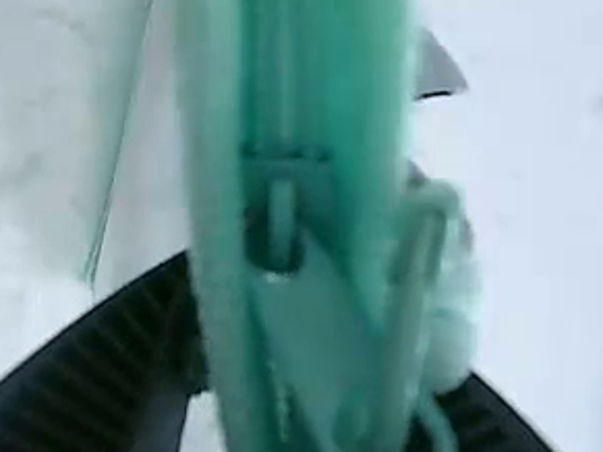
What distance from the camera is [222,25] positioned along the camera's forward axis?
4.33 inches

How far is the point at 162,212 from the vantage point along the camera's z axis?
290 mm

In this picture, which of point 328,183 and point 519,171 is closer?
point 328,183

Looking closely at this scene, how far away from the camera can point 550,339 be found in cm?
43.4

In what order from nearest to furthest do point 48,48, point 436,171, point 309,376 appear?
1. point 309,376
2. point 48,48
3. point 436,171

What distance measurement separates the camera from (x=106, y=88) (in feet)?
0.877

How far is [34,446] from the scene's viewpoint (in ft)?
0.328

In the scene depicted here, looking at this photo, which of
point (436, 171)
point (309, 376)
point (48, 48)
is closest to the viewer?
point (309, 376)

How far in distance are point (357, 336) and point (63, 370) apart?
3.6 cm

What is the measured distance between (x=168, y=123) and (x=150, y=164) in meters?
0.014

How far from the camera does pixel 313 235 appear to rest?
0.360 feet

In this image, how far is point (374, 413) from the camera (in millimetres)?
97

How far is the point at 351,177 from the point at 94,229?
183 mm

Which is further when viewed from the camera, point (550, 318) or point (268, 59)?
point (550, 318)

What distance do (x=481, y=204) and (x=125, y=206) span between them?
16.1cm

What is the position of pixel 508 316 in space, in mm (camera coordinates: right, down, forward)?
(90, 39, 411)

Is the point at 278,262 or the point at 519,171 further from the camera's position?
the point at 519,171

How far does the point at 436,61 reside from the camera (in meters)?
0.342

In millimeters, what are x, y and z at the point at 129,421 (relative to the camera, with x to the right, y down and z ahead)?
(-19, 22, 105)

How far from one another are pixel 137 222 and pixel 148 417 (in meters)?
0.182

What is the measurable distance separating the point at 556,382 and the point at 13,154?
289 millimetres

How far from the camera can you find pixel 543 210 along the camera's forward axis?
0.407 metres

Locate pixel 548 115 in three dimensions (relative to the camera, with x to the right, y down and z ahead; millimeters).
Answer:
(104, -47, 393)
